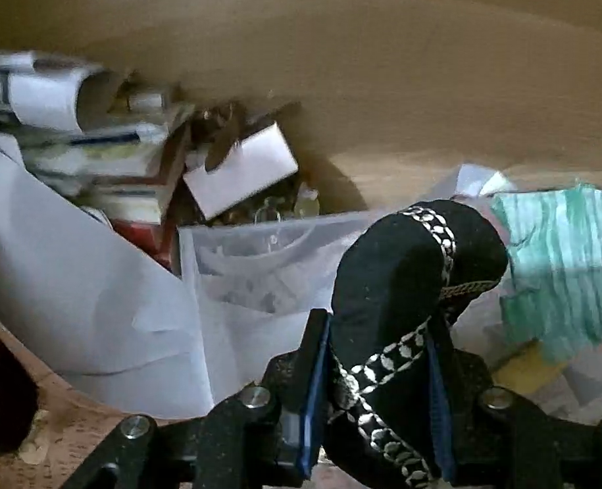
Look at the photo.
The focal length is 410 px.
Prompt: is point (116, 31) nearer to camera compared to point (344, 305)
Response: nope

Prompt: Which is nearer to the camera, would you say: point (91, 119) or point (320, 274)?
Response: point (91, 119)

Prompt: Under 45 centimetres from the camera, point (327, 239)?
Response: yep

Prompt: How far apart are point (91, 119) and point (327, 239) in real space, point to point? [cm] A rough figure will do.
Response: around 16 centimetres

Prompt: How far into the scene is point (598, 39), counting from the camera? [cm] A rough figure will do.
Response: around 27 centimetres

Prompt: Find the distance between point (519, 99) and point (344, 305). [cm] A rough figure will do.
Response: around 32 centimetres

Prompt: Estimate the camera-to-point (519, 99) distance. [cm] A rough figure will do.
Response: around 32 centimetres

